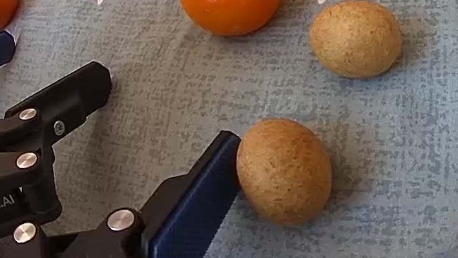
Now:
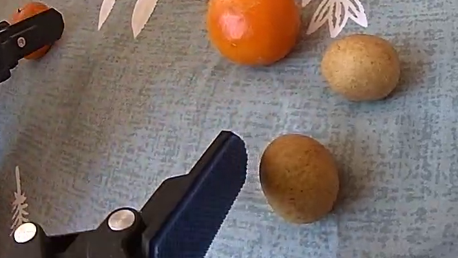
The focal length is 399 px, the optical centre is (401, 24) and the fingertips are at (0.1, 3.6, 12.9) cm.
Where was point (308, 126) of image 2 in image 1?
[292, 107]
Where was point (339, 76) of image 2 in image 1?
[331, 48]
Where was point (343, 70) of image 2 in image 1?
[336, 40]
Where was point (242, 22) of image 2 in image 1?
out of view
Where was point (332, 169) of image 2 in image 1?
[324, 161]
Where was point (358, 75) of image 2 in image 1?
[355, 47]
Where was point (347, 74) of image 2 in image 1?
[341, 45]
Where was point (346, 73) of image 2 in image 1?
[340, 44]
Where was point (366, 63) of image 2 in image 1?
[364, 33]
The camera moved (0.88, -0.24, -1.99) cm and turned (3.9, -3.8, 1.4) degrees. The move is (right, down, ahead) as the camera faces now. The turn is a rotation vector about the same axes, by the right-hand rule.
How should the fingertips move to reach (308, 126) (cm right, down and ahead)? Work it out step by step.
In image 1: (292, 107)
Lens distortion: small
Corrected for the turn = (292, 107) rotated by (-3.9, 3.8, -1.4) degrees = (321, 137)
Shift in x = 321 − 308 = 13 px
Pixels from centre = 321 − 401 = -80 px
Depth = (focal length × move right − pixels from centre × move ahead) ÷ shift = (399 × 0.88 − (-80) × (-1.99)) ÷ 13 = (351.12 − 159.2) ÷ 13 = 191.92 ÷ 13 = 14.8 cm
Right of the camera ≈ -3.6 cm
Down from the camera ≈ 3.9 cm
Offset = (right, down, depth) − fingertips = (-3.6, 3.9, 14.8) − (0.1, 3.6, 12.9) = (-3.7, 0.3, 1.9) cm
Would closing now pinch that exact spot? no
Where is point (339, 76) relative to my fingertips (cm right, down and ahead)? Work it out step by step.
In image 1: (331, 48)
Lens distortion: small
Corrected for the turn = (331, 48) rotated by (-3.9, 3.8, -1.4) degrees = (359, 76)
Shift in x = 359 − 339 = 20 px
Pixels from centre = 359 − 401 = -42 px
Depth = (focal length × move right − pixels from centre × move ahead) ÷ shift = (399 × 0.88 − (-42) × (-1.99)) ÷ 20 = (351.12 − 83.58) ÷ 20 = 267.54 ÷ 20 = 13.4 cm
Right of the camera = (x − centre x) × depth ÷ focal length = (339 − 401) × 13.4 ÷ 399 = -2.1 cm
Down from the camera = (y − centre y) × depth ÷ focal length = (76 − 24) × 13.4 ÷ 399 = 1.7 cm
Offset = (right, down, depth) − fingertips = (-2.1, 1.7, 13.4) − (0.1, 3.6, 12.9) = (-2.2, -1.9, 0.5) cm
Would closing now pinch that exact spot? maybe
